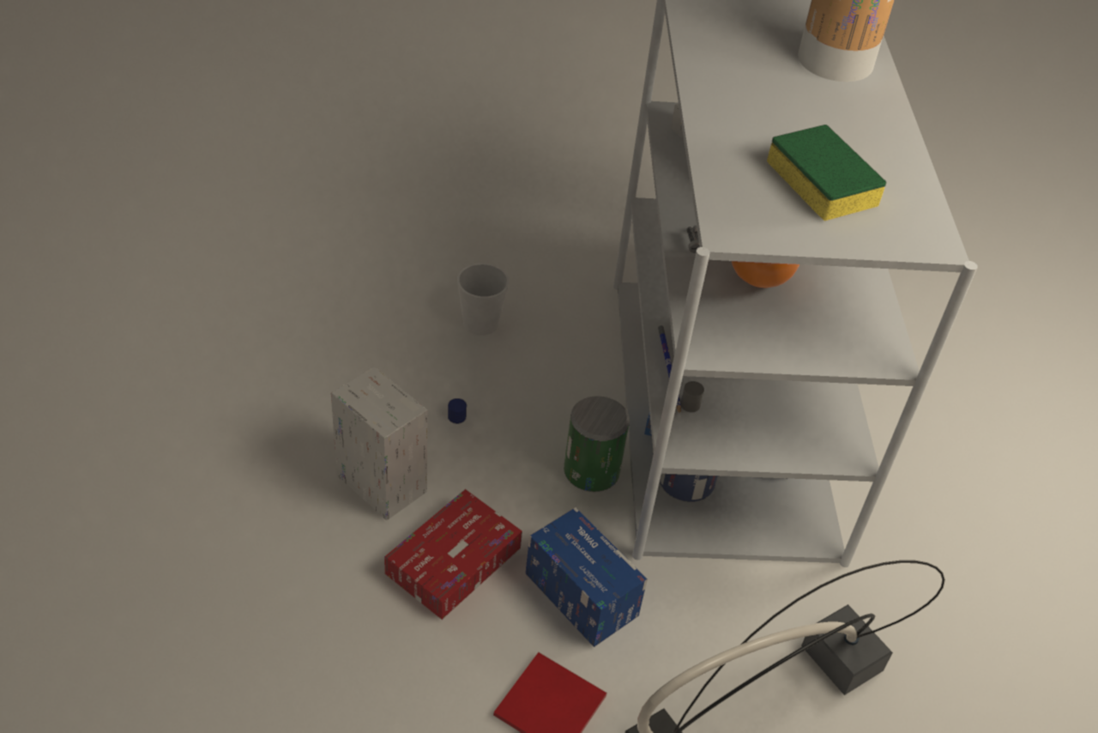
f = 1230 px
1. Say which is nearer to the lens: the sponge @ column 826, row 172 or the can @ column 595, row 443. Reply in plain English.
Between the sponge @ column 826, row 172 and the can @ column 595, row 443, the lens is nearest to the sponge.
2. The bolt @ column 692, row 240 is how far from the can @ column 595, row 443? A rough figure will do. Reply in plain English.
The can @ column 595, row 443 and the bolt @ column 692, row 240 are 28 cm apart.
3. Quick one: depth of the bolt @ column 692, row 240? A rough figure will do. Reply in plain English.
The camera sees the bolt @ column 692, row 240 at a depth of 142 cm.
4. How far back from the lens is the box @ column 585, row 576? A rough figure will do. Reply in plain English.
The depth of the box @ column 585, row 576 is 140 cm.
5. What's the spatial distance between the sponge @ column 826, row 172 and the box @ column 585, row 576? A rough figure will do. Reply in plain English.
Between the sponge @ column 826, row 172 and the box @ column 585, row 576, the distance is 52 cm.
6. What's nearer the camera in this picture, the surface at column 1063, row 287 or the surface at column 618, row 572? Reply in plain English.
Between the surface at column 1063, row 287 and the surface at column 618, row 572, the one more in the foreground is the surface at column 618, row 572.
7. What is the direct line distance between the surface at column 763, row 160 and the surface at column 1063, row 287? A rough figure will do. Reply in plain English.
In the real scene, the surface at column 763, row 160 and the surface at column 1063, row 287 are separated by 89 cm, point to point.
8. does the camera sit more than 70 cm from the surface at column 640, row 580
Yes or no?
Yes
